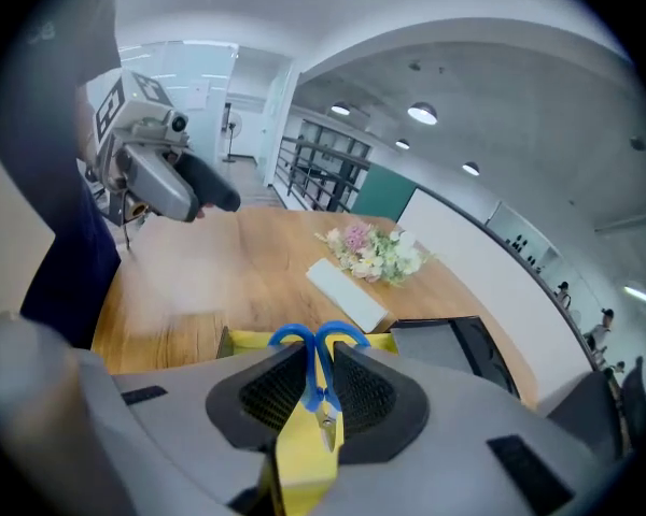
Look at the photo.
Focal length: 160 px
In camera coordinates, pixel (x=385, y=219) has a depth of 30.8in.
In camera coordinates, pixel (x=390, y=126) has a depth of 164.5in.
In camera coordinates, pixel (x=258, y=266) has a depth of 12.0in.
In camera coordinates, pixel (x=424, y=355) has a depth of 7.2in.
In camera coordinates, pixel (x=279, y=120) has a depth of 88.5in.
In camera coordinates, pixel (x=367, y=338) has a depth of 8.2in.
